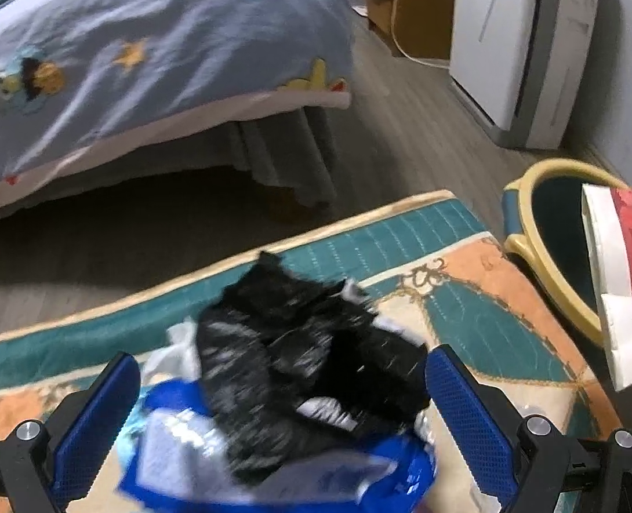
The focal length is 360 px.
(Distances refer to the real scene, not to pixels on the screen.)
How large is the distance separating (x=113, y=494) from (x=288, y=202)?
0.54m

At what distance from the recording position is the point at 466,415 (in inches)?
3.30

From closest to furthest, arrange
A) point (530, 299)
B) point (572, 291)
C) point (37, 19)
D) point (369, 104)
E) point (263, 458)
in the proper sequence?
1. point (263, 458)
2. point (572, 291)
3. point (530, 299)
4. point (37, 19)
5. point (369, 104)

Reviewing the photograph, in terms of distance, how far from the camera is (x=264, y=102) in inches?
15.01

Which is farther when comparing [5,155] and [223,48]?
[5,155]

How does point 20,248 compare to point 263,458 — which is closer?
point 263,458

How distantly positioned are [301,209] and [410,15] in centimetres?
98.7

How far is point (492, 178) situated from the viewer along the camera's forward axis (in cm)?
74.1

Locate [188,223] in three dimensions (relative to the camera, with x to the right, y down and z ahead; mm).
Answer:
(-249, -65, 669)

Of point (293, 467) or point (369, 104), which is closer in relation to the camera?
point (293, 467)

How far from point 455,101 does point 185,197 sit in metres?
0.85

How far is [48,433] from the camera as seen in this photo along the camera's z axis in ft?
0.19

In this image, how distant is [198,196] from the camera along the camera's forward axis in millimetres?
721

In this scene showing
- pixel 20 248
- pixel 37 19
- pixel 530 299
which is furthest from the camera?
pixel 20 248

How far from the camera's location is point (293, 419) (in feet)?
0.42

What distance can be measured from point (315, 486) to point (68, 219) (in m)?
0.83

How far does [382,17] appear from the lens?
4.036ft

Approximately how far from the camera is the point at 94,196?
742 millimetres

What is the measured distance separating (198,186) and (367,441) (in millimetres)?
697

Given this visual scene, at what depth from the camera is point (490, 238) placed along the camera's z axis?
31.2 cm

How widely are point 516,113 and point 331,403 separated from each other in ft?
2.92

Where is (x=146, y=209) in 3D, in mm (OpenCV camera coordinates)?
(-361, -102, 702)

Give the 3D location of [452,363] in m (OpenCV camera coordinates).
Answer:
(0.041, 0.032, 0.098)
